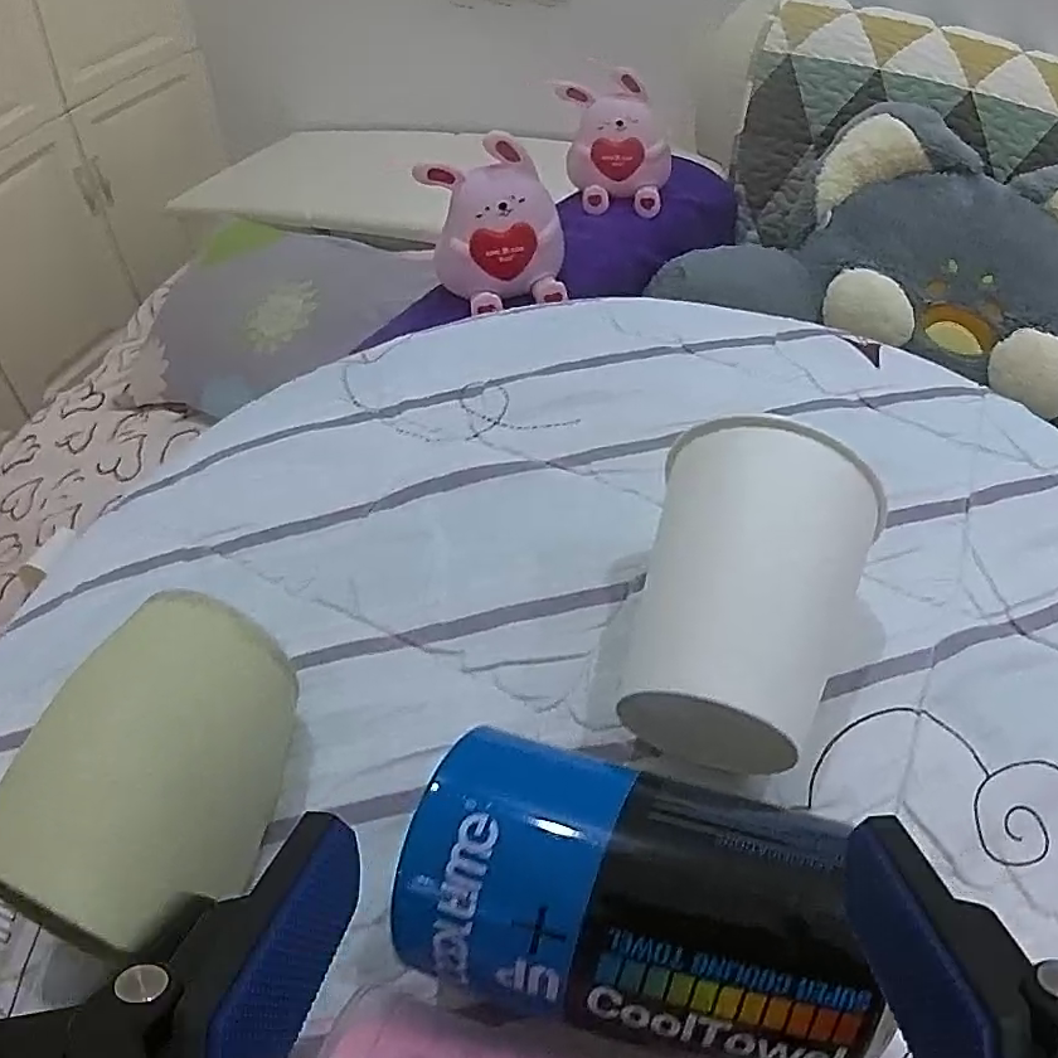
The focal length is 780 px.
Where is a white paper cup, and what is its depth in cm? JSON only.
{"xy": [751, 596], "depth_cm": 19.8}
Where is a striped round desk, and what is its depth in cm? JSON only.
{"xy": [1053, 546], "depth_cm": 26.9}
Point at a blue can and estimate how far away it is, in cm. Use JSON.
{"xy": [637, 898], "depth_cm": 14.7}
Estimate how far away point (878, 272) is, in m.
0.683
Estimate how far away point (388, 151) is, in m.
1.209
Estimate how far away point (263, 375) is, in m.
0.938
